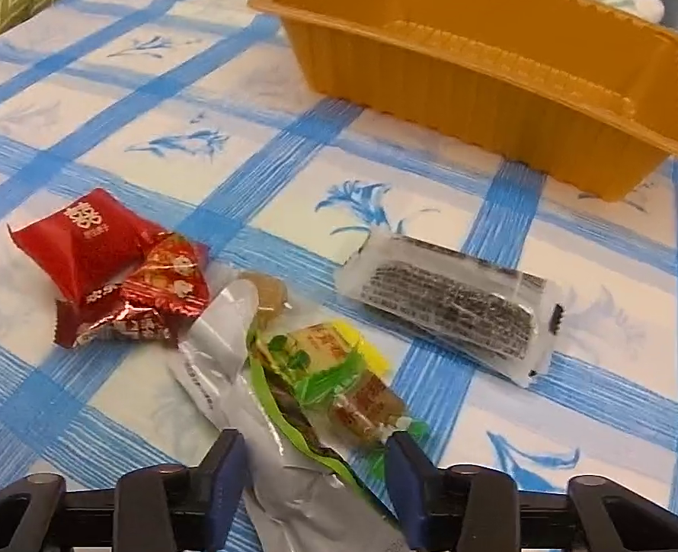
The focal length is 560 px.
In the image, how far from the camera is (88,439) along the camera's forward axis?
175mm

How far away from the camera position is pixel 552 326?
0.210 meters

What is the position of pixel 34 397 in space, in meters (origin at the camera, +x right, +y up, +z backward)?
(-0.111, -0.044, -0.184)

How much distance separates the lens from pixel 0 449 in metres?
0.167

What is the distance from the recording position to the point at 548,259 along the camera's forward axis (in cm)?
26.3

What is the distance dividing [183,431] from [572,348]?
157mm

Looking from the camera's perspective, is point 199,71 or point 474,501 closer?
point 474,501

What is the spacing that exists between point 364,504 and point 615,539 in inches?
3.71

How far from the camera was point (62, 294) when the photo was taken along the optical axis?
0.220 m

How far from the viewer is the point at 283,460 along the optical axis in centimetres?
15.7

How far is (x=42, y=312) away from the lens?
213 millimetres

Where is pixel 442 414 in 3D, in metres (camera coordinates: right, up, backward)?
(0.037, -0.049, -0.197)

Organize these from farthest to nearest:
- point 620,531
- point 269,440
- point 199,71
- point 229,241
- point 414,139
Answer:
point 199,71
point 414,139
point 229,241
point 269,440
point 620,531

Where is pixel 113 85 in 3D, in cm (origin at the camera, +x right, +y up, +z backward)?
(-15.4, 13.3, -35.7)

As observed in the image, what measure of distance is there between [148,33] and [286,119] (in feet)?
0.625

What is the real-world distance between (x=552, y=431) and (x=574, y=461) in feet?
0.047

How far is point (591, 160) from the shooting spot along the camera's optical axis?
0.286 m

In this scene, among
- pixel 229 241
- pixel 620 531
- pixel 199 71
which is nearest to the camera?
pixel 620 531

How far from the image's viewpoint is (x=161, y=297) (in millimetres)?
202

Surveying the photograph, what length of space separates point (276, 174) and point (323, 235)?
0.053 m

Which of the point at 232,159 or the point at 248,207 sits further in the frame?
the point at 232,159

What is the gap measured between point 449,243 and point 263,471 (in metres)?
0.148

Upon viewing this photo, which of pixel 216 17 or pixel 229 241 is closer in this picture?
pixel 229 241
